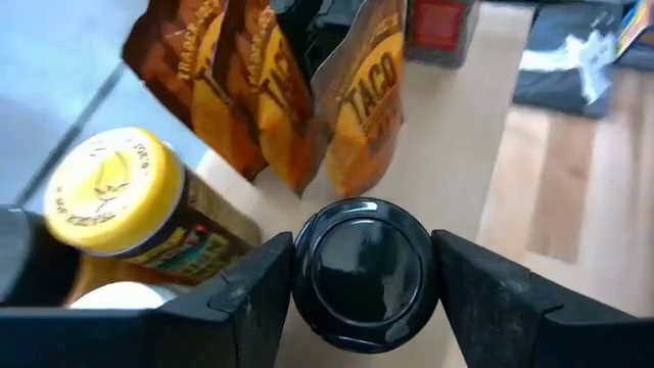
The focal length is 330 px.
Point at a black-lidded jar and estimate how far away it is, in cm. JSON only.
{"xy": [365, 268], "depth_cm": 9.1}
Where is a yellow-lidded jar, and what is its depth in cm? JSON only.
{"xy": [113, 191], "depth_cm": 11.6}
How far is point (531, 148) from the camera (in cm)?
36.6
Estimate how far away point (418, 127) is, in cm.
23.0
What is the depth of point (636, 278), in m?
0.301
